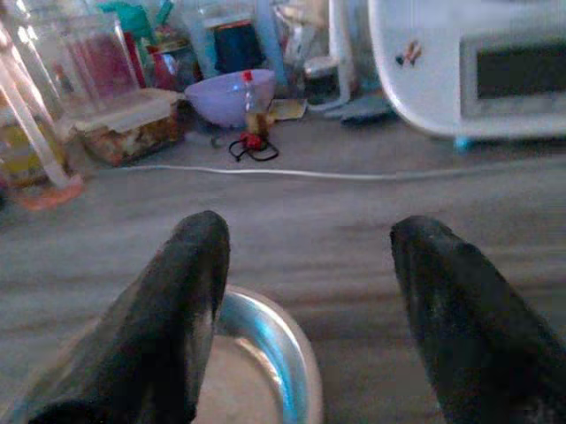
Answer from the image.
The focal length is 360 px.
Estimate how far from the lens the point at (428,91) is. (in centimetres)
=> I'd estimate 33.4 cm.
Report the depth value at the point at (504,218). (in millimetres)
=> It's 242 mm away.
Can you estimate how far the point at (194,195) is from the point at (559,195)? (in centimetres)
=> My estimate is 30.1 cm.
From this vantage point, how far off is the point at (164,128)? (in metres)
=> Maybe 0.478 m.
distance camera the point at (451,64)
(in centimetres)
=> Approximately 32.9 cm.
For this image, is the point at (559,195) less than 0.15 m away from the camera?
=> no
